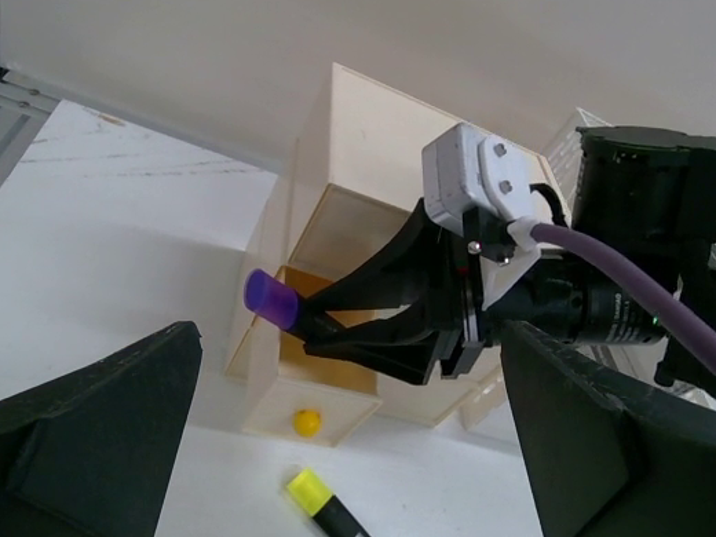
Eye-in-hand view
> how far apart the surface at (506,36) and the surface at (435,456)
about 480 mm
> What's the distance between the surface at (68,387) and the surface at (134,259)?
about 465 mm
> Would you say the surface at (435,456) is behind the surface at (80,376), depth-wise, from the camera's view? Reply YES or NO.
YES
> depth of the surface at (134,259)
about 529 mm
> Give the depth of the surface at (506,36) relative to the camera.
about 629 mm
